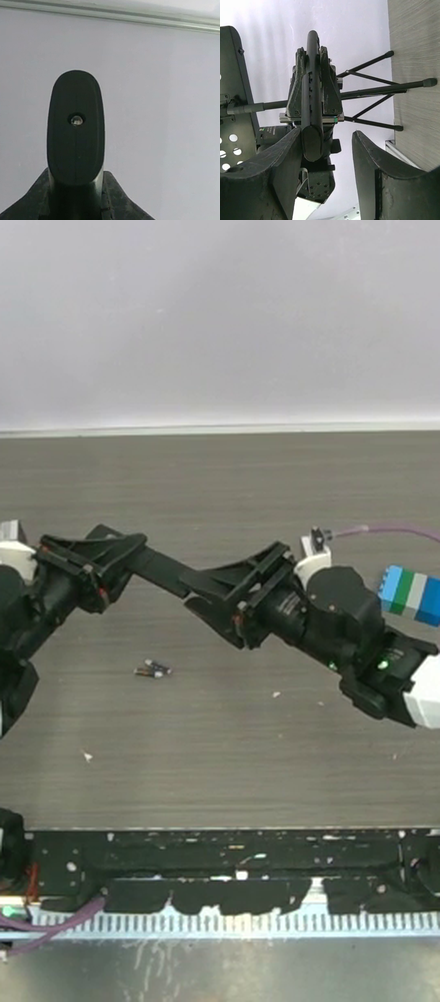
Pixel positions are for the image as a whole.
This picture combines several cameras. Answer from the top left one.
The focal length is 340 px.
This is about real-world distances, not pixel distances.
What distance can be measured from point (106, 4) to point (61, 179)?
2.850 feet

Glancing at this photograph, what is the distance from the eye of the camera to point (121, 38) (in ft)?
3.029

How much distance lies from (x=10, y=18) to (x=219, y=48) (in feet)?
1.842

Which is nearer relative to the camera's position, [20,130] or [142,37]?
[20,130]

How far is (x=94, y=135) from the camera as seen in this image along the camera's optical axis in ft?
0.290

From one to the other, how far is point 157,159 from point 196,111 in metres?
0.166

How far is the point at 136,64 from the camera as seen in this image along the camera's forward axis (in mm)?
915

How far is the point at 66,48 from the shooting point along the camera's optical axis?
89.6 cm

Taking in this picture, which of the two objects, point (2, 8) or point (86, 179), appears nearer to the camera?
point (86, 179)

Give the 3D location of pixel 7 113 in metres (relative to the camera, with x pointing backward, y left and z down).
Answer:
(-0.840, 0.257, 0.009)

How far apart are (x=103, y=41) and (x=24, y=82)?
0.232 metres

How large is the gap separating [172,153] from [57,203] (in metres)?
0.819

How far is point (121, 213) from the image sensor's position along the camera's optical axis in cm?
9.0

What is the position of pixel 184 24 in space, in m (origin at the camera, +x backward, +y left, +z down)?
(-0.938, -0.193, -0.225)

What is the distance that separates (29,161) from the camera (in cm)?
82.7

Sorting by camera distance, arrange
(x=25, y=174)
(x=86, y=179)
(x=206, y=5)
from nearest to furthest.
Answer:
(x=86, y=179)
(x=25, y=174)
(x=206, y=5)

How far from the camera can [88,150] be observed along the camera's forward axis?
0.087 metres

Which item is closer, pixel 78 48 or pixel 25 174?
pixel 25 174

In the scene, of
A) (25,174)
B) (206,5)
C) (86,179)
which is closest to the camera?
(86,179)

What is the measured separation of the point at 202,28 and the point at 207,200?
1.483 ft

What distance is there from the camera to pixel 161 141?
0.886 m

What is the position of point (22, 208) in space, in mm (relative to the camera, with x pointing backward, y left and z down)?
(-91, 24, 27)

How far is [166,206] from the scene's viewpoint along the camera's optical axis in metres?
0.857
